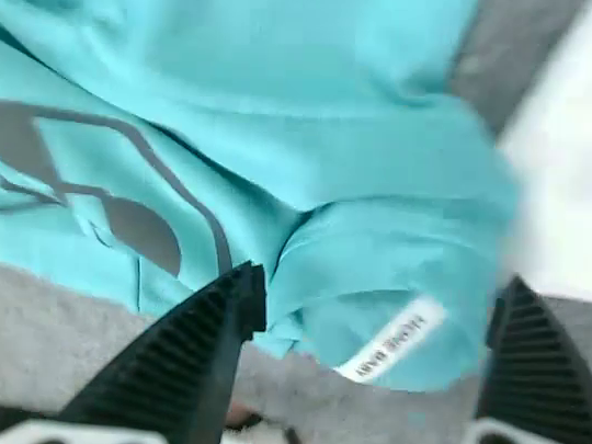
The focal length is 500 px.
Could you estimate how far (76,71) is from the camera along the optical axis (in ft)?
0.512

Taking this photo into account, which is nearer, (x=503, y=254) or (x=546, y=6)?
(x=546, y=6)

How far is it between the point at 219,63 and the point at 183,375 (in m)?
0.092

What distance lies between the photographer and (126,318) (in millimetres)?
232

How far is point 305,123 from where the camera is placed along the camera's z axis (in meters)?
0.146

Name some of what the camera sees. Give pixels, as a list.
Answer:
- label (396, 340)

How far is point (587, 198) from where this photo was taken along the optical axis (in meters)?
0.152

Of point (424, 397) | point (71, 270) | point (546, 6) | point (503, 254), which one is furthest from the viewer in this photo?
point (424, 397)

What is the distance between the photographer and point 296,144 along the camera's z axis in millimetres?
146

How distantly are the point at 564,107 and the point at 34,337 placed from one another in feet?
0.807

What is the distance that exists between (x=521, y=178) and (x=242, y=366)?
0.510 feet

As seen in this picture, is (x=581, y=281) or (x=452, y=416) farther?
(x=452, y=416)

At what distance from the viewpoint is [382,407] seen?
252 mm

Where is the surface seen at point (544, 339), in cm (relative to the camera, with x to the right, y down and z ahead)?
(5.0, 2.3, 10.0)

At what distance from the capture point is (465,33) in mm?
147

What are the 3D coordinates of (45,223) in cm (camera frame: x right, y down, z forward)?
(-9.7, 0.0, 19.4)

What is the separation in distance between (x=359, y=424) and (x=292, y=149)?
175 mm

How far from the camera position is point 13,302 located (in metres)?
0.233
